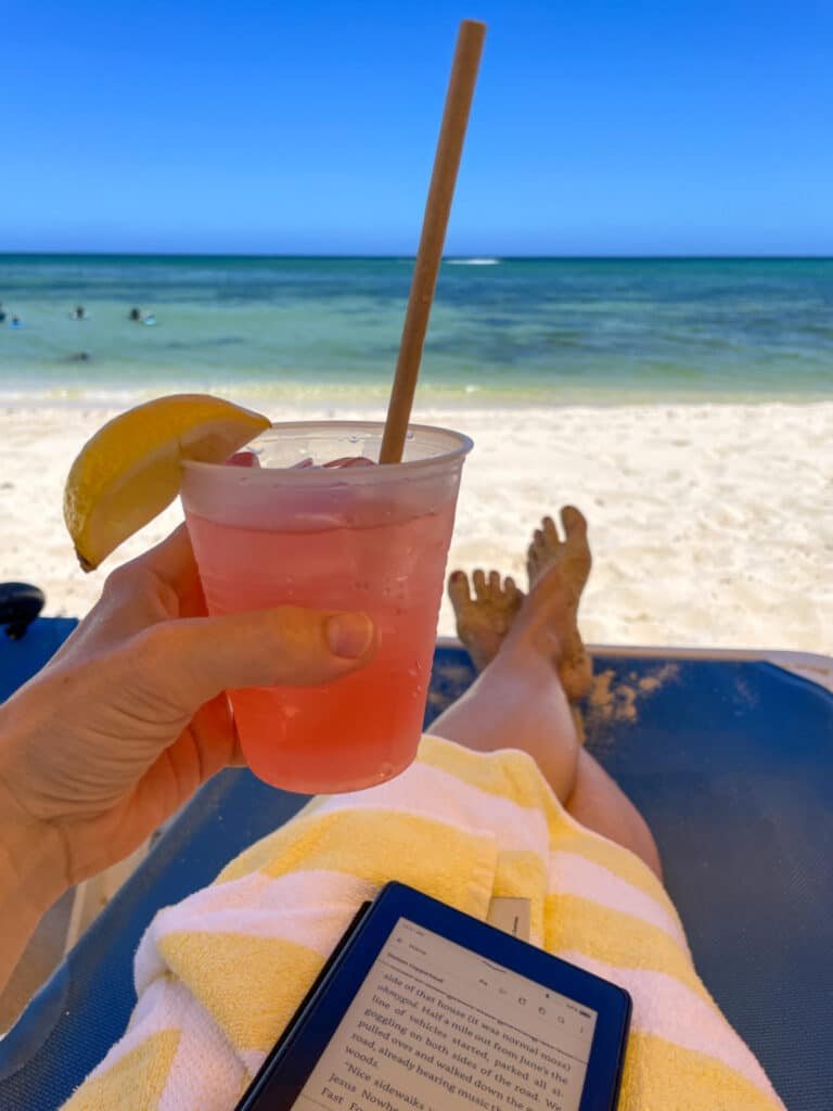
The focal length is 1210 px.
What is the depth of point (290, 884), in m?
0.499
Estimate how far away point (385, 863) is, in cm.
50.7
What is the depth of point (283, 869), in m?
0.509
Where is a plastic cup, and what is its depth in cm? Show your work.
Location: (332, 571)
Endpoints: (329, 421), (338, 788)
Apparent size = √((338 − 329)² + (788 − 421)²) = 367 px
Actual size ≈ 11.2 cm
Depth = focal length × actual size / apparent size = 1210 × 11.2 / 367 = 36.9 cm
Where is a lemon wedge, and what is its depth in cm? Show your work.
Location: (145, 464)
Endpoints: (67, 526), (230, 403)
Apparent size = √((230 − 67)² + (526 − 403)²) = 204 px
Actual size ≈ 5.8 cm
Depth = focal length × actual size / apparent size = 1210 × 5.8 / 204 = 34.4 cm
